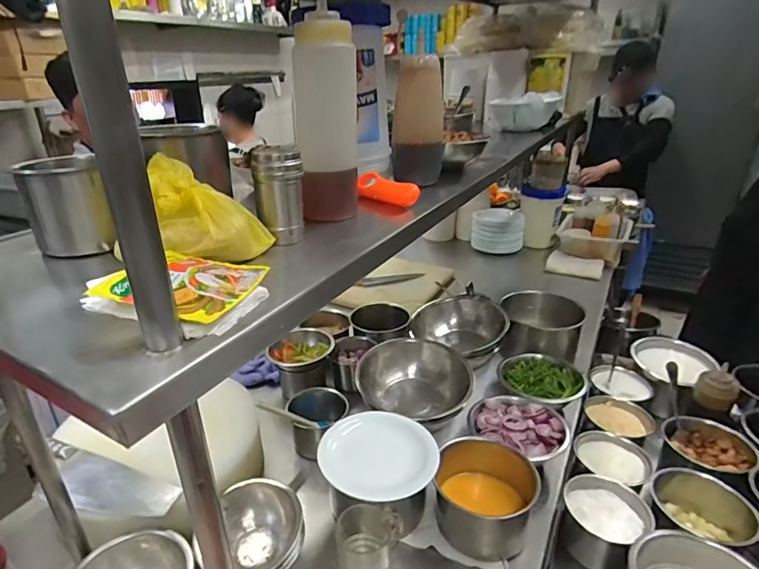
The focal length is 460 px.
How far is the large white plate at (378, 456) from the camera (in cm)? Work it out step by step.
Edge pixels: (317, 457), (440, 458)
True size ≈ 19.4 cm
Size in pixels = √((440 - 317)² + (458 - 457)²) = 123 px
Depth = focal length · true size / size in pixels = 460 · 19.4 / 123 = 72.6 cm
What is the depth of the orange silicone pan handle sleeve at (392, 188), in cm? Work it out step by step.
Edge pixels: (357, 182), (419, 197)
True size ≈ 8.7 cm
Size in pixels = √((419 - 357)² + (197 - 182)²) = 64 px
Depth = focal length · true size / size in pixels = 460 · 8.7 / 64 = 62.5 cm
